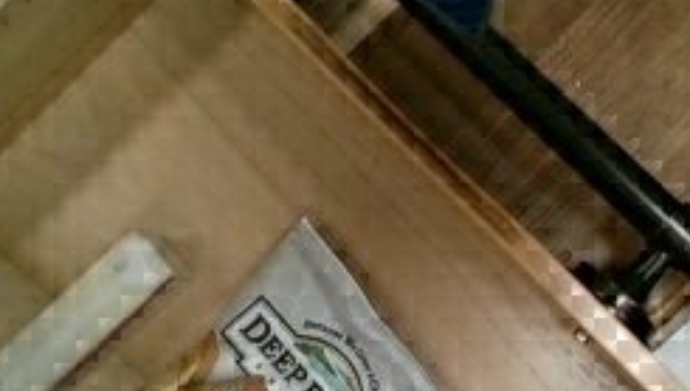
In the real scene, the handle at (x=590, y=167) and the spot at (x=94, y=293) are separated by 242 millimetres, point to point.
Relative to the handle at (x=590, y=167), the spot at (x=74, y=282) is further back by 63 millimetres.
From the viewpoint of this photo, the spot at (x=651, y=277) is 353 millimetres away.
